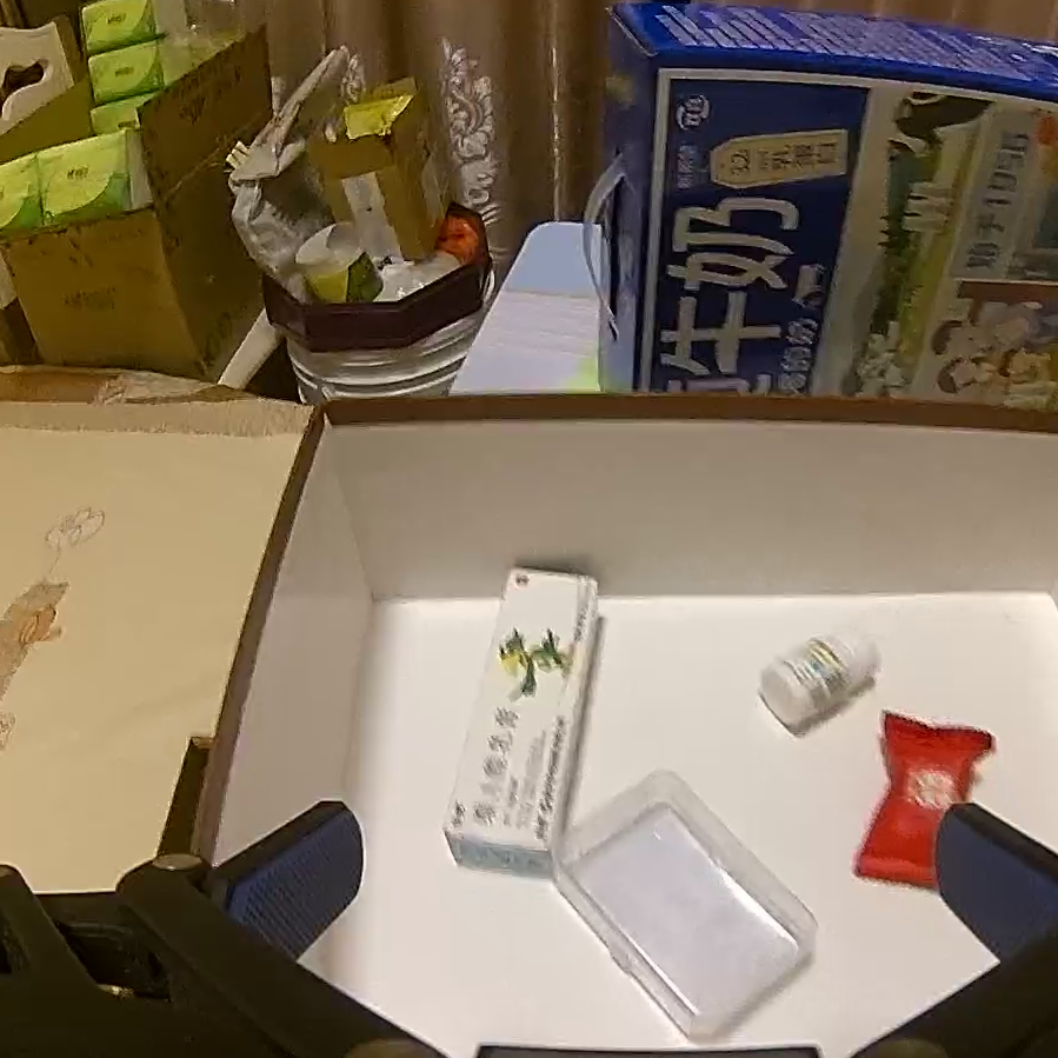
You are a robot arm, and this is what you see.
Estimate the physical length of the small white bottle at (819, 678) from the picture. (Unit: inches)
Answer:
2 in
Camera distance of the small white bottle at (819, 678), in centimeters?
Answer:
35 cm
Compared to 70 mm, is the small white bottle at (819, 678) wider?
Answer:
no
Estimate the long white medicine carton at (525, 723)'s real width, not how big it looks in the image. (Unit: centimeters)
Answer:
4 cm
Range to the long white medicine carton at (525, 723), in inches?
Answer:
13 in
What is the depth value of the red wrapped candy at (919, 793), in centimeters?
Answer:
32 cm
